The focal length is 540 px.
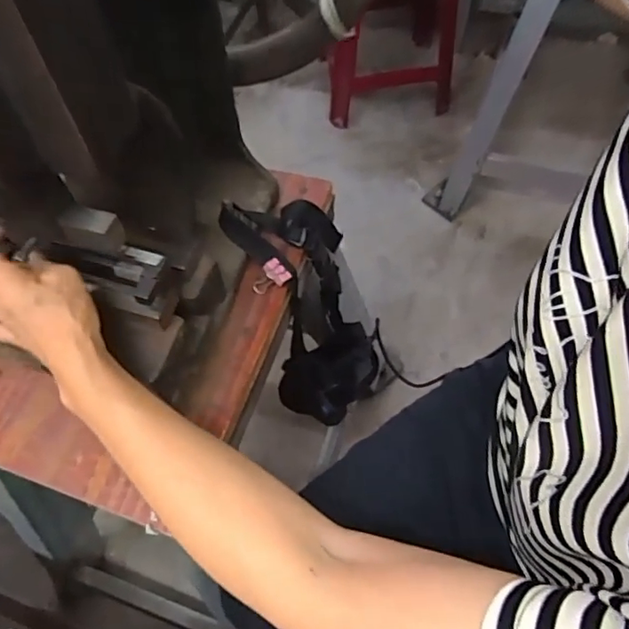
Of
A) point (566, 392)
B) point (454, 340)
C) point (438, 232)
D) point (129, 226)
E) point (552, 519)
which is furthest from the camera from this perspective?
point (438, 232)

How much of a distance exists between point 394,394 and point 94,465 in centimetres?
76.3

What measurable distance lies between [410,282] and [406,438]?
769 mm

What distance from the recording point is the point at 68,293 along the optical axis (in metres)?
0.365

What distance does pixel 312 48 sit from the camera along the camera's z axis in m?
0.512

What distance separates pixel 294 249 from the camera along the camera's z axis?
56.2cm

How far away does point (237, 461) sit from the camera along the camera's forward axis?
0.326 meters

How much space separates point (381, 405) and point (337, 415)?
1.356 feet

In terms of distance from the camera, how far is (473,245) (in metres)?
1.360

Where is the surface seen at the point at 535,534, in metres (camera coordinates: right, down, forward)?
(0.110, 0.112, 0.276)

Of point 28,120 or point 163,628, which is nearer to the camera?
point 28,120

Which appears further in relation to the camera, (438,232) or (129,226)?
(438,232)

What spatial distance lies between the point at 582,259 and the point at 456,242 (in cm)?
108.7

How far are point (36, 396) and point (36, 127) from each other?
28.3cm

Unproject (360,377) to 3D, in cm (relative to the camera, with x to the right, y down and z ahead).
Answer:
(6.1, 9.2, 76.7)

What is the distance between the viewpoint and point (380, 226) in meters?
1.383

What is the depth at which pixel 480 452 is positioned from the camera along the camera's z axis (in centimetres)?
54.3

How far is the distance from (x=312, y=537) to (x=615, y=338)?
0.185 metres

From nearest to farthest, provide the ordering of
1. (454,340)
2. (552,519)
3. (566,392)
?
(552,519)
(566,392)
(454,340)

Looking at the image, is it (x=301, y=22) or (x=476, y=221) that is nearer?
(x=301, y=22)

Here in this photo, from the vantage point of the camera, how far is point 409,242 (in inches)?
53.79

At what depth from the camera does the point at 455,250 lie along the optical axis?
135.7 cm

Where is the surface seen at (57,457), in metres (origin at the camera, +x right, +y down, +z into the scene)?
(-0.232, 0.129, 0.456)
